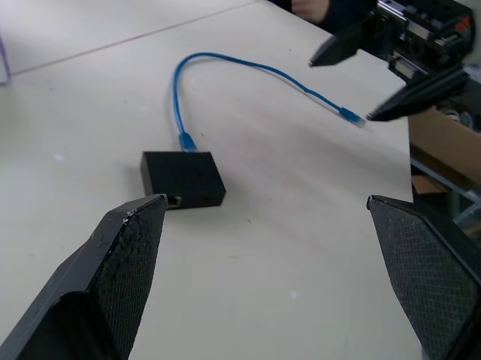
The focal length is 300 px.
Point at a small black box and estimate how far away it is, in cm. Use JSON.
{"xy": [188, 176], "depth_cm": 20.8}
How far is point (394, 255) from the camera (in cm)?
8.5
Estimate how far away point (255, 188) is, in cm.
23.7
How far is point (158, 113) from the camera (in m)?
0.263
